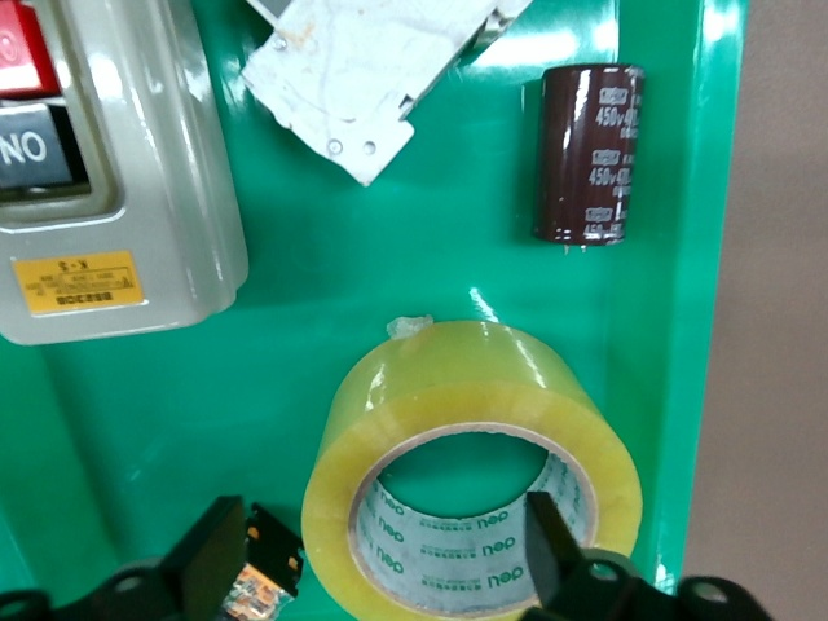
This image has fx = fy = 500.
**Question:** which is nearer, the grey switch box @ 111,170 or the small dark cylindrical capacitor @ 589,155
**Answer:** The grey switch box.

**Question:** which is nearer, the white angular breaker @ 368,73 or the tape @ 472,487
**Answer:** The white angular breaker.

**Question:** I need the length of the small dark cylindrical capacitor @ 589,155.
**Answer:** About 5.1 centimetres.

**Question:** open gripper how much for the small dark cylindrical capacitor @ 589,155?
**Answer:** About 2.6 centimetres.

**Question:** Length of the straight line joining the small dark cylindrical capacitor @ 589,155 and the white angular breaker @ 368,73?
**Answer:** About 6.7 centimetres.

